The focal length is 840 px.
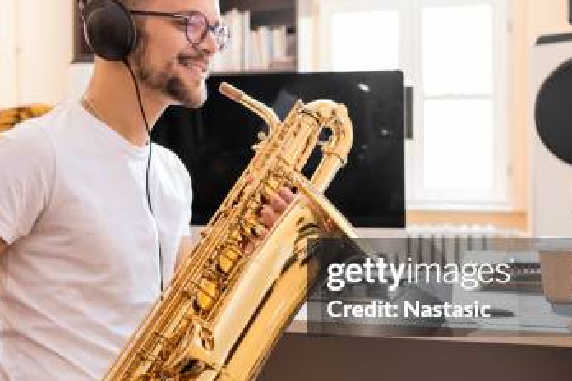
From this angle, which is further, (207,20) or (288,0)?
(288,0)

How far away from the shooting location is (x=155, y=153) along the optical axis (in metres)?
1.50

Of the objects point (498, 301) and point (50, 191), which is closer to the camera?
point (50, 191)

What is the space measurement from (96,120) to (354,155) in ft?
3.14

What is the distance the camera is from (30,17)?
4175mm

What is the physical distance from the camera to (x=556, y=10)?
457cm

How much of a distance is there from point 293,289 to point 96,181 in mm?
344

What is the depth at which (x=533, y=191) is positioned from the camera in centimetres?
243

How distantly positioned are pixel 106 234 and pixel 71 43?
3.60 meters

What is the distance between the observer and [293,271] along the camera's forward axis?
4.25ft

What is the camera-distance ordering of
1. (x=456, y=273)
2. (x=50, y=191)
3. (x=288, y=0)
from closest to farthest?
(x=50, y=191)
(x=456, y=273)
(x=288, y=0)

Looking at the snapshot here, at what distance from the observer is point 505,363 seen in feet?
7.68

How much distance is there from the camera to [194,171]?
2237mm

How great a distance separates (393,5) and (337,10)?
329mm

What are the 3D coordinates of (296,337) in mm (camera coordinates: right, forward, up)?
(30, 2527, -437)

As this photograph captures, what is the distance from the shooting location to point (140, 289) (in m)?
1.29

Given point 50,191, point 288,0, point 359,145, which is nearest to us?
point 50,191

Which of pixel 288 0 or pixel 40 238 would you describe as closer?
pixel 40 238

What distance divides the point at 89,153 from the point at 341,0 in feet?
13.0

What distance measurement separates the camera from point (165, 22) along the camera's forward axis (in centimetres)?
134

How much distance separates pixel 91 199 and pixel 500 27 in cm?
399

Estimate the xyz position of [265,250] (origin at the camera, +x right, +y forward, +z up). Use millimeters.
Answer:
(-32, 1285, -91)

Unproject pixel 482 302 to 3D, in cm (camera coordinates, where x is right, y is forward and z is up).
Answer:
(39, 171, -22)
